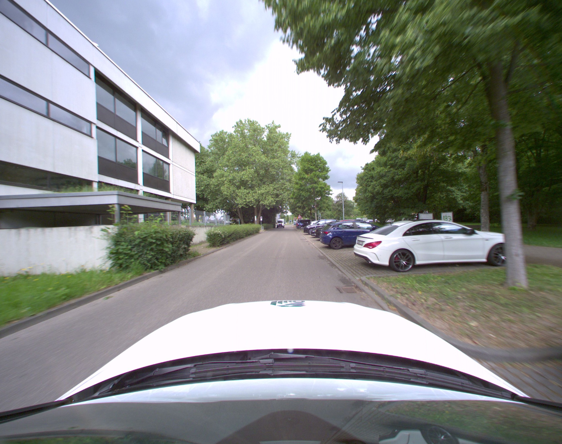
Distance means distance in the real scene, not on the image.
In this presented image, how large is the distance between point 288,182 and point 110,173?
32.4 meters

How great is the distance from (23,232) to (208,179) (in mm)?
37218

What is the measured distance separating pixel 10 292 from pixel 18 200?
4.33 metres

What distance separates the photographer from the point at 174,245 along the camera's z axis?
733cm

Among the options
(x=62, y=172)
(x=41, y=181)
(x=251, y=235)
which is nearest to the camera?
(x=62, y=172)

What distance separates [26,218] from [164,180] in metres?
9.80

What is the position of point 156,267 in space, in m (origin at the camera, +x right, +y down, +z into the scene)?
(-4.01, 1.44, 6.58)

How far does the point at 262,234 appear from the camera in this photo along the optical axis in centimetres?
2843

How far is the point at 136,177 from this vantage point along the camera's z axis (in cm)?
1328

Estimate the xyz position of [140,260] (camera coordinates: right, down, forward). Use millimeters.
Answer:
(-4193, 1148, 6117)

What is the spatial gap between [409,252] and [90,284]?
26.1 ft

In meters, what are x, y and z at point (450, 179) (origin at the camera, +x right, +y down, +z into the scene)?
(20.22, -4.93, 25.62)

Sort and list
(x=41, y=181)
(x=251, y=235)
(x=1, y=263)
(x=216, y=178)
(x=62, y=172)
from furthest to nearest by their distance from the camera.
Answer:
1. (x=216, y=178)
2. (x=251, y=235)
3. (x=41, y=181)
4. (x=62, y=172)
5. (x=1, y=263)

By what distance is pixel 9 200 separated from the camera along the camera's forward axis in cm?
628

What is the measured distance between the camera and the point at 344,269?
258 inches

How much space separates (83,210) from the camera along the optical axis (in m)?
7.60

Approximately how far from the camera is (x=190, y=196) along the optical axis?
2055cm

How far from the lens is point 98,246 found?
625cm

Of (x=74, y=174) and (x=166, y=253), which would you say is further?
(x=74, y=174)

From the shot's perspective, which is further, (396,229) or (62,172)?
(62,172)

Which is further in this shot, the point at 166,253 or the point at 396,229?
the point at 166,253

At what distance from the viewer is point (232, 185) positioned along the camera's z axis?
137ft

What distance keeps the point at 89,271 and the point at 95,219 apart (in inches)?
234
